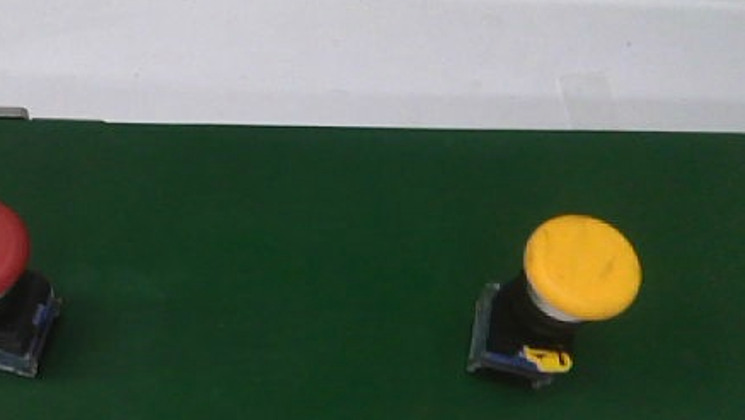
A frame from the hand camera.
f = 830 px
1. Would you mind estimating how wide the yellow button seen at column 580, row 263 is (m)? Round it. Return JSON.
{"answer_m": 0.04}
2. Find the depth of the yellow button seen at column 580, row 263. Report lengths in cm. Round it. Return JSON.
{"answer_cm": 29}
